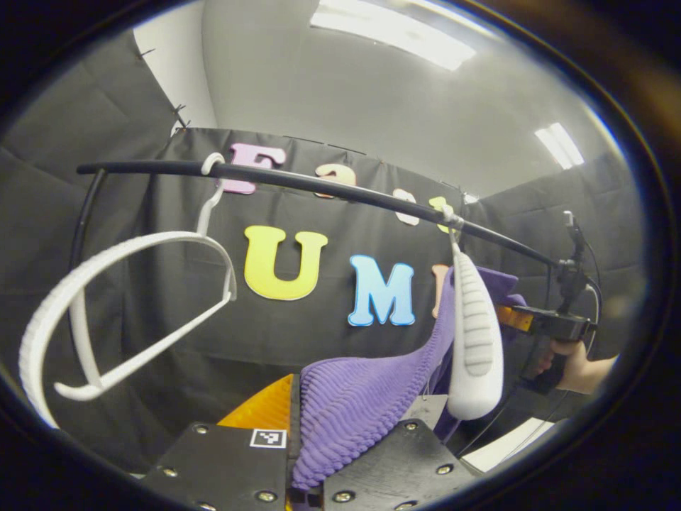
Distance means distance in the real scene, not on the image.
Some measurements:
Distance (the point at x=209, y=195, the point at x=370, y=272) = 30.5in
Distance (the point at x=330, y=407, the point at x=189, y=399) = 36.1in
Distance (the point at x=331, y=424, the point at x=221, y=364) = 31.0in
viewer distance to the point at x=209, y=195 = 31.7in
sensor-to-point at x=396, y=292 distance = 37.6in
the point at x=331, y=424 distance to camera = 3.0in
